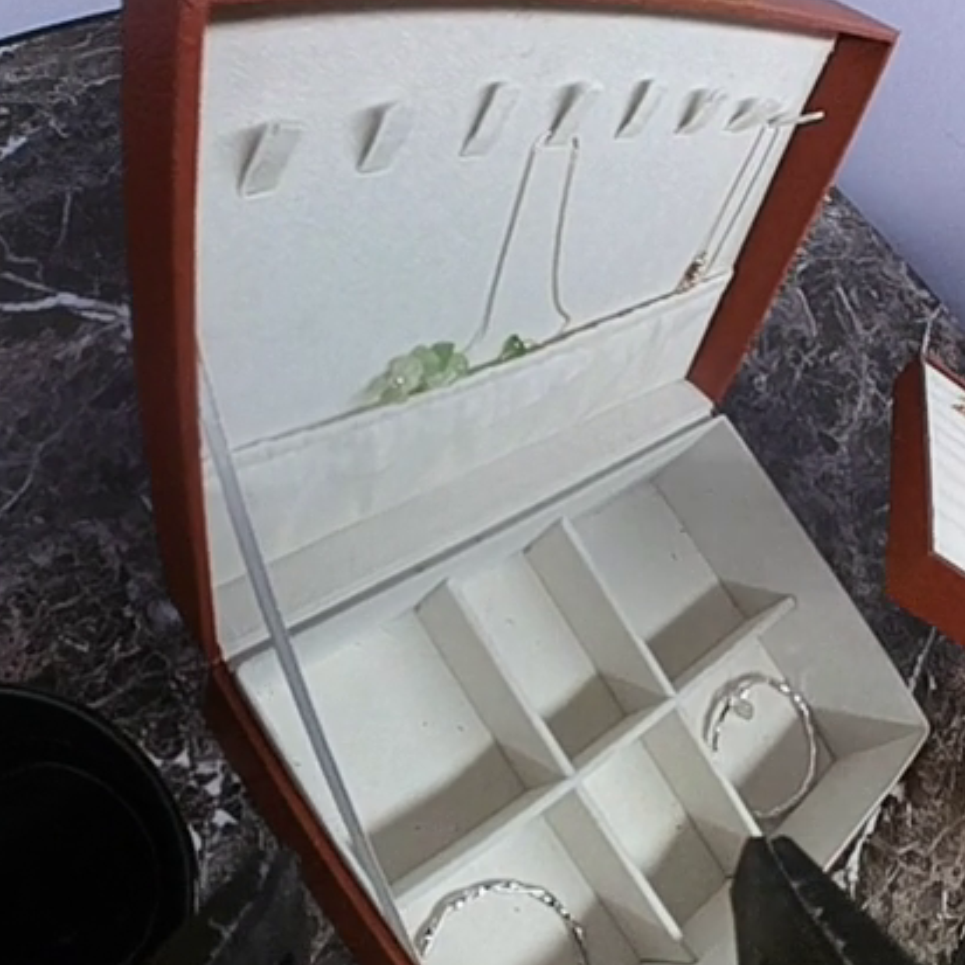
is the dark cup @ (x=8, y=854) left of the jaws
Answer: yes
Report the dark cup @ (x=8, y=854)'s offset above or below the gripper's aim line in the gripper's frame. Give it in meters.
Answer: down 0.100 metres
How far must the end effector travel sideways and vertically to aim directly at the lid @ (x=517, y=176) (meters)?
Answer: left 0.001 metres, up 0.075 metres
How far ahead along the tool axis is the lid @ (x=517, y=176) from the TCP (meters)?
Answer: around 0.131 metres
